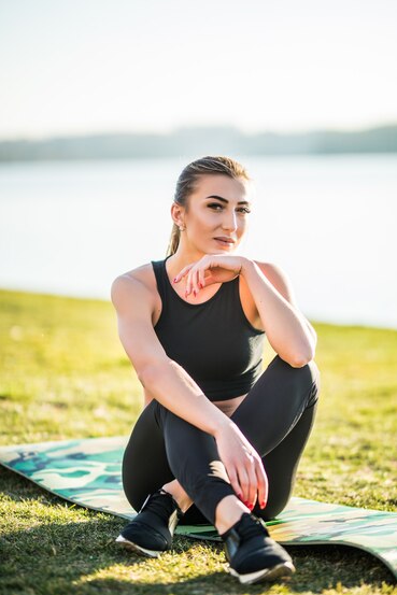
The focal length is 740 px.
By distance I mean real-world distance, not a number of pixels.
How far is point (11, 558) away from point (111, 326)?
980 cm

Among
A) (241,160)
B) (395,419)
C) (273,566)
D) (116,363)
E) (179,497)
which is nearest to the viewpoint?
(273,566)

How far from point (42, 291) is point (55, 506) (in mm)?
15926

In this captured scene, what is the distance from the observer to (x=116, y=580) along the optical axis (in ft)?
8.14

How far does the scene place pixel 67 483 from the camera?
3.91 m

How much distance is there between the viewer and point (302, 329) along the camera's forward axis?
3038 mm

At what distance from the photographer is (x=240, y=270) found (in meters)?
3.19

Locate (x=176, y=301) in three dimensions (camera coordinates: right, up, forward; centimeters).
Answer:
(-9, -2, 324)

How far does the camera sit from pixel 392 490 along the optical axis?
4.25 meters

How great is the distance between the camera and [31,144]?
3006 inches

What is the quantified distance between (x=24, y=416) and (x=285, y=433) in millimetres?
3283

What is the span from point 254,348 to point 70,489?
4.27 ft

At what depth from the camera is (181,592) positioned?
241 centimetres

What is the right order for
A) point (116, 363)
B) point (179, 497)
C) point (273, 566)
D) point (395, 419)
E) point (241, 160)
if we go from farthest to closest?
point (116, 363) > point (395, 419) > point (241, 160) > point (179, 497) > point (273, 566)

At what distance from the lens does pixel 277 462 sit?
10.2 ft

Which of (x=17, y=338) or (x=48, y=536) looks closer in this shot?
(x=48, y=536)

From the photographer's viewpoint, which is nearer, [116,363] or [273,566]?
[273,566]

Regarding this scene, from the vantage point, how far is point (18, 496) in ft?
12.5

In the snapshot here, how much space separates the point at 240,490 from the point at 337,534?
0.53 m

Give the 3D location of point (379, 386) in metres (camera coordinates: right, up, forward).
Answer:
(1.97, -0.97, 8.04)

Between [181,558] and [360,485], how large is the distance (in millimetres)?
1899

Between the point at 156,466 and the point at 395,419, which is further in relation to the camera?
the point at 395,419

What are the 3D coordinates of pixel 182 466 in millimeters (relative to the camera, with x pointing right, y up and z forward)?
(-58, -608, 2664)
